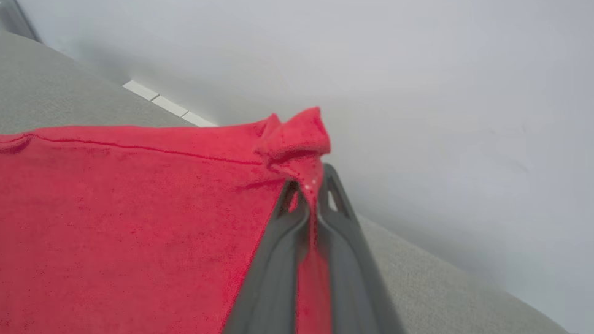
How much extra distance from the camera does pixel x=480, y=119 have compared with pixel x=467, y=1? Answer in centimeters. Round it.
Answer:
approx. 8 cm
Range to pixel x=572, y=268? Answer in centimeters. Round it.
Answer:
approx. 45 cm
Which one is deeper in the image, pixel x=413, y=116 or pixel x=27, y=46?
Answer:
pixel x=27, y=46
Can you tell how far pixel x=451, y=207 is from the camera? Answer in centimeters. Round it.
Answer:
approx. 49 cm
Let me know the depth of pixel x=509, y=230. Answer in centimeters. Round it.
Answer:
approx. 46 cm
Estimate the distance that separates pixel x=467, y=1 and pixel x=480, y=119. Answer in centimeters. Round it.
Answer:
approx. 15 cm
